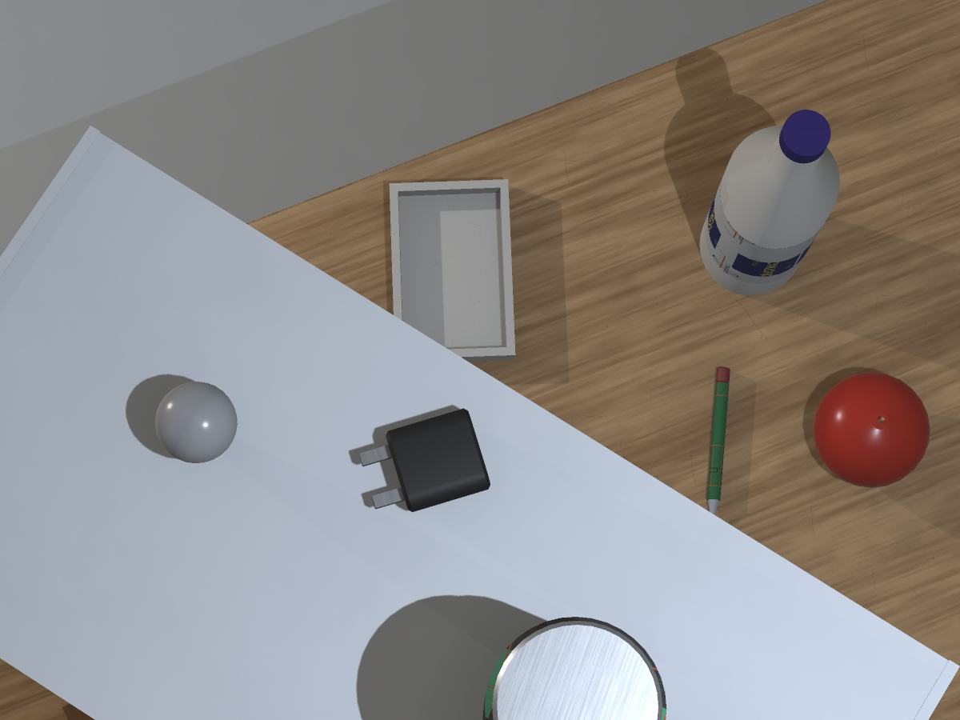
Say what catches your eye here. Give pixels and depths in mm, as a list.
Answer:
- pen [718, 438]: 1782 mm
- tray [454, 265]: 1812 mm

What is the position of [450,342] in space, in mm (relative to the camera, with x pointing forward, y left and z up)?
(1801, 22, 13)

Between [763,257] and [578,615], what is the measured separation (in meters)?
0.55

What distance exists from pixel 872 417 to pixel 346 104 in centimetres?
117.7

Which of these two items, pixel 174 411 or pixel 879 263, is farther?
pixel 879 263

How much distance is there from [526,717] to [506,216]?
2.562 feet

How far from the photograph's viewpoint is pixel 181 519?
1.21 m

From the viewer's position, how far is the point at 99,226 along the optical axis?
1238mm

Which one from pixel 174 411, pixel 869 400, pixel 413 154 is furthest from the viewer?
pixel 413 154

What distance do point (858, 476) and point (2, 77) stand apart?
1.37 meters

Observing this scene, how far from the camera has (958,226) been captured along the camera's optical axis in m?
1.82

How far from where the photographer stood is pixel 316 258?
5.955ft

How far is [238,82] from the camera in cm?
277.0

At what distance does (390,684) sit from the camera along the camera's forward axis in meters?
1.20

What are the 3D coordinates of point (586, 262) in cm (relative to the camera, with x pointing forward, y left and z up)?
(181.6, -7.9, 7.2)

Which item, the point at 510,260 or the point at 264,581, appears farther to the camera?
the point at 510,260

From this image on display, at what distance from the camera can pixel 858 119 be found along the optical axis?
1838 mm

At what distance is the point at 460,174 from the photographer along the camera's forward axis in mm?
1828
